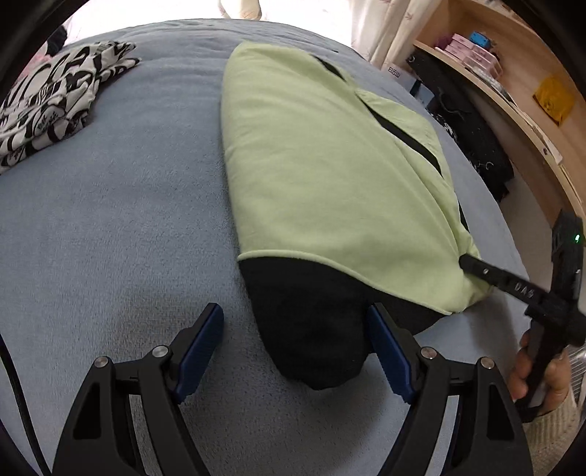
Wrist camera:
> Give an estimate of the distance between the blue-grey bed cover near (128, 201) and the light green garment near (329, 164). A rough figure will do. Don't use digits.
One hundred thirty-four millimetres.
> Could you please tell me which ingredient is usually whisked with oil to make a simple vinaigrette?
Vinegar
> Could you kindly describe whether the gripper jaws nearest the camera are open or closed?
The gripper jaws nearest the camera are open.
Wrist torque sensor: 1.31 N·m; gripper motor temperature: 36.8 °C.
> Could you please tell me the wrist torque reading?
The wrist torque reading is 1.31 N·m.
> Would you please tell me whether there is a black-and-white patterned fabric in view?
Yes, there is a black-and-white patterned fabric in view.
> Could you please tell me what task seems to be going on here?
Folding a garment
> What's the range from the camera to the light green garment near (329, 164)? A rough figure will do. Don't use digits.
One hundred twenty-six millimetres.
